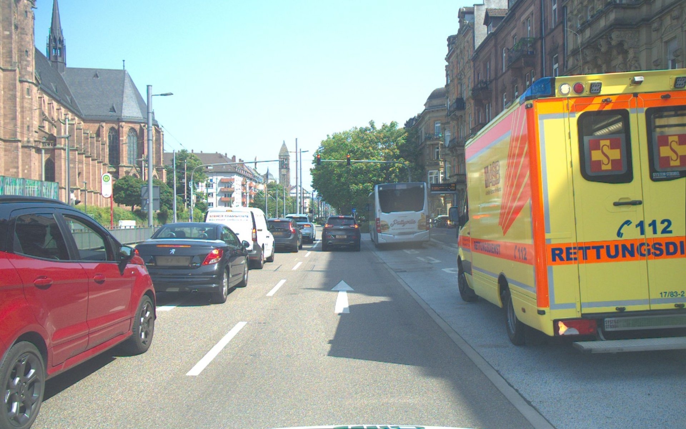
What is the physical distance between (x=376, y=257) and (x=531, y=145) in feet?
56.0

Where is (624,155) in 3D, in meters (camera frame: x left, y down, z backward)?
(-2.64, -0.51, -5.52)

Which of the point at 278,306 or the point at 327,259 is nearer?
the point at 278,306

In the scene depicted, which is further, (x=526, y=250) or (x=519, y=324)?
(x=519, y=324)

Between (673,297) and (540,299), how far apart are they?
1209mm

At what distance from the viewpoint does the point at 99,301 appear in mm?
5069

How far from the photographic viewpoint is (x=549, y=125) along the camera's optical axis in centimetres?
571

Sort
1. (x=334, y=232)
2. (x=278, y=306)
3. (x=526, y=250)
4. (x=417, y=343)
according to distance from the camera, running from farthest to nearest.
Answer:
(x=334, y=232) > (x=278, y=306) > (x=417, y=343) > (x=526, y=250)

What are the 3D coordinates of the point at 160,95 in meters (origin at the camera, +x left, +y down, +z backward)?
(11.09, -6.51, -34.11)

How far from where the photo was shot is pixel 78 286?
15.4ft

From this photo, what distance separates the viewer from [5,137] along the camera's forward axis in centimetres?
7682

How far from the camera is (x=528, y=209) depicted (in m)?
5.93

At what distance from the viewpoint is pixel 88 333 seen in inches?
190

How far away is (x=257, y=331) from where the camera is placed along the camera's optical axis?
7830 millimetres

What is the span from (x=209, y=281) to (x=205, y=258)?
40 cm

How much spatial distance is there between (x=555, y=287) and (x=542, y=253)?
0.33m

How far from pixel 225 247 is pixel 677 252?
23.8 ft

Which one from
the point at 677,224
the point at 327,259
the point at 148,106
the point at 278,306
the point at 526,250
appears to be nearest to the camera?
the point at 677,224

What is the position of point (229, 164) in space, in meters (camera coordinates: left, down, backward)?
(9.02, -3.37, -43.86)

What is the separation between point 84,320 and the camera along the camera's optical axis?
4898mm

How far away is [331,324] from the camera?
837cm

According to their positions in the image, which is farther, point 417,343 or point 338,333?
point 338,333

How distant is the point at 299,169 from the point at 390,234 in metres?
49.6
